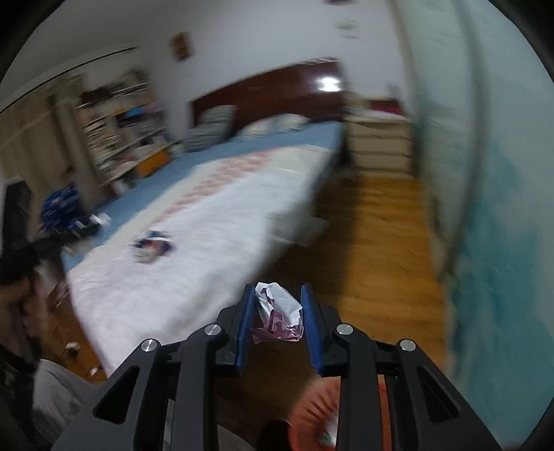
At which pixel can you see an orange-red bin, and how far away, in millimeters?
(317, 416), 439 millimeters

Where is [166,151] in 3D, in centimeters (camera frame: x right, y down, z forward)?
(-143.3, -111.2, 231.7)

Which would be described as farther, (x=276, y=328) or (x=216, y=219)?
(x=216, y=219)

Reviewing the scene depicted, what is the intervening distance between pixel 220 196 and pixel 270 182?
202 millimetres

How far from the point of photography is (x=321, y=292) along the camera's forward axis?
0.916 meters

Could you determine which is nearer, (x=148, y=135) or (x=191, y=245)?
(x=191, y=245)

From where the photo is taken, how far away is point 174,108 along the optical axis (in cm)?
222.7

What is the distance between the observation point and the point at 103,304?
14.64 inches

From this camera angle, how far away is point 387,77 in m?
1.248

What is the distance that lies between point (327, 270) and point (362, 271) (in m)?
0.173

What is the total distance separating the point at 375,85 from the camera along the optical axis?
53.07 inches

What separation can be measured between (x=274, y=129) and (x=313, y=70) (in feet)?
2.220

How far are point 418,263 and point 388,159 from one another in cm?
95.4

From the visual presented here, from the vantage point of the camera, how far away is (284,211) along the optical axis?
611 millimetres

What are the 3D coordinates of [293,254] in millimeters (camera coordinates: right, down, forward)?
(84, 91, 1149)

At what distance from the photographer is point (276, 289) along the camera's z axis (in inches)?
4.77

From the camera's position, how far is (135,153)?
2107 mm

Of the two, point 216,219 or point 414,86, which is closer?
point 216,219
